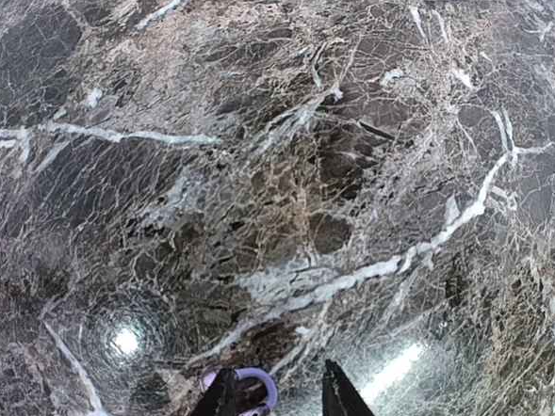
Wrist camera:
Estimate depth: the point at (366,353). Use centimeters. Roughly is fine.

about 12 cm

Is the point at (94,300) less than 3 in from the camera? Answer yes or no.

no

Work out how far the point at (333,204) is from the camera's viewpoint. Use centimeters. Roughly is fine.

about 13 cm

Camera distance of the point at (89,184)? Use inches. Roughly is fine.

about 5 in

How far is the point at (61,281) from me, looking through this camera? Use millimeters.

about 109 mm

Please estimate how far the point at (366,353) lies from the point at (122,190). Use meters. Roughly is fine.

about 0.12 m

